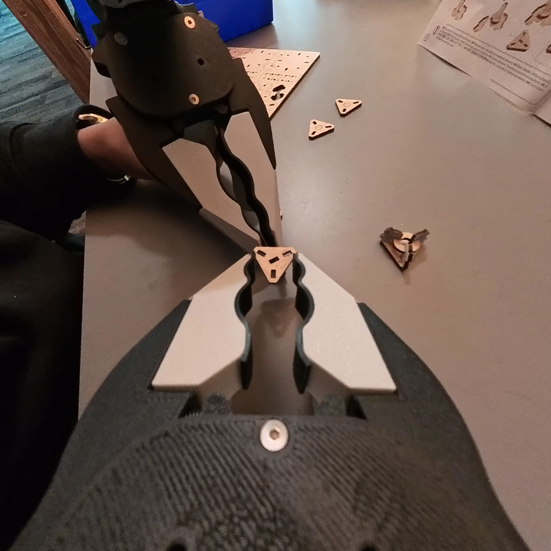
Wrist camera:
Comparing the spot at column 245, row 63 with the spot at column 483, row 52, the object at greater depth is the spot at column 245, row 63.
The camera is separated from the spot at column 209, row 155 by 148 millimeters.
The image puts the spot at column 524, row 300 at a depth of 148 millimeters.
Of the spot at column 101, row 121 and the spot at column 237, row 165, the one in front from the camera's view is the spot at column 237, row 165.
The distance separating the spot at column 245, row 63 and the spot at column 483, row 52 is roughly 289 millimeters.
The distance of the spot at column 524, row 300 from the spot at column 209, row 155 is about 222 millimeters.
